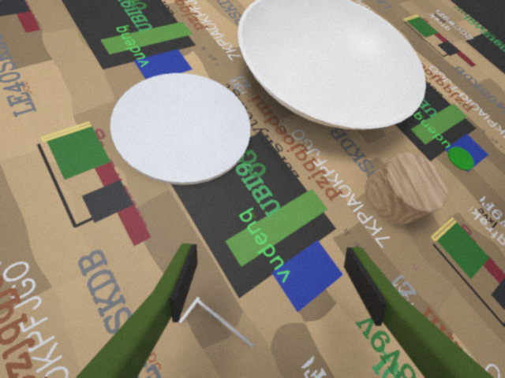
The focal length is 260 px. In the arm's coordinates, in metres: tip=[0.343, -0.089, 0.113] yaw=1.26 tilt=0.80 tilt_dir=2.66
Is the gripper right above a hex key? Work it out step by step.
Hex key: at (217, 317)
Where the gripper would land if lowered vertically: (249, 272)
Offset right in the image ≈ -0.019 m
Offset up in the image ≈ -0.026 m
Image right, in the arm's axes = (cos(yaw), sin(yaw)) = (cos(1.26), sin(1.26)) = (0.306, 0.952)
Image up, in the arm's axes = (-sin(yaw), cos(yaw)) = (-0.952, 0.306)
Move = offset right * image right + offset up * image up = -0.019 * (0.306, 0.952) + (-0.026) * (-0.952, 0.306) = (0.019, -0.026) m
Target = tip + move = (0.343, -0.089) + (0.019, -0.026) = (0.362, -0.115) m
Length of the move = sqrt(0.019^2 + (-0.026)^2) = 0.032 m
Lined up (within 0.02 m)? 0.032 >= 0.02, so no
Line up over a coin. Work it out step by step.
Coin: at (461, 158)
Where the gripper would land if lowered vertically: (249, 272)
Offset right in the image ≈ 0.199 m
Offset up in the image ≈ 0.109 m
Image right, in the arm's axes = (cos(yaw), sin(yaw)) = (cos(1.26), sin(1.26)) = (0.306, 0.952)
Image up, in the arm's axes = (-sin(yaw), cos(yaw)) = (-0.952, 0.306)
Move = offset right * image right + offset up * image up = 0.199 * (0.306, 0.952) + 0.109 * (-0.952, 0.306) = (-0.043, 0.223) m
Target = tip + move = (0.343, -0.089) + (-0.043, 0.223) = (0.300, 0.134) m
Length of the move = sqrt((-0.043)^2 + 0.223^2) = 0.227 m
Lined up before the move (within 0.02 m)? 0.227 >= 0.02, so no
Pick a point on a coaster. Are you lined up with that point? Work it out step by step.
Coaster: at (180, 128)
Where the gripper would land if lowered vertically: (249, 272)
Offset right in the image ≈ -0.056 m
Offset up in the image ≈ 0.103 m
Image right, in the arm's axes = (cos(yaw), sin(yaw)) = (cos(1.26), sin(1.26)) = (0.306, 0.952)
Image up, in the arm's axes = (-sin(yaw), cos(yaw)) = (-0.952, 0.306)
Move = offset right * image right + offset up * image up = -0.056 * (0.306, 0.952) + 0.103 * (-0.952, 0.306) = (-0.115, -0.022) m
Target = tip + move = (0.343, -0.089) + (-0.115, -0.022) = (0.228, -0.111) m
Length of the move = sqrt((-0.115)^2 + (-0.022)^2) = 0.117 m
Lined up (within 0.02 m)? 0.117 >= 0.02, so no
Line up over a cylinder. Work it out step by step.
Cylinder: at (406, 189)
Where the gripper would land if lowered vertically: (249, 272)
Offset right in the image ≈ 0.105 m
Offset up in the image ≈ 0.056 m
Image right, in the arm's axes = (cos(yaw), sin(yaw)) = (cos(1.26), sin(1.26)) = (0.306, 0.952)
Image up, in the arm's axes = (-sin(yaw), cos(yaw)) = (-0.952, 0.306)
Move = offset right * image right + offset up * image up = 0.105 * (0.306, 0.952) + 0.056 * (-0.952, 0.306) = (-0.021, 0.117) m
Target = tip + move = (0.343, -0.089) + (-0.021, 0.117) = (0.322, 0.028) m
Length of the move = sqrt((-0.021)^2 + 0.117^2) = 0.119 m
Lined up before the move (within 0.02 m)? 0.119 >= 0.02, so no
